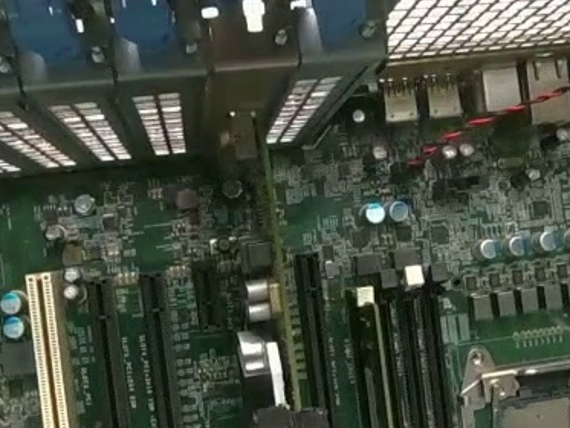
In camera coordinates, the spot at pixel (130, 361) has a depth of two hundred thirty millimetres.
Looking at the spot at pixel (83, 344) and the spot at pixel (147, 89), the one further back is the spot at pixel (83, 344).
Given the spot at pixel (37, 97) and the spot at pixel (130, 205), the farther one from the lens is the spot at pixel (130, 205).
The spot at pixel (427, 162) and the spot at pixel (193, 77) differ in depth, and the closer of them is the spot at pixel (193, 77).
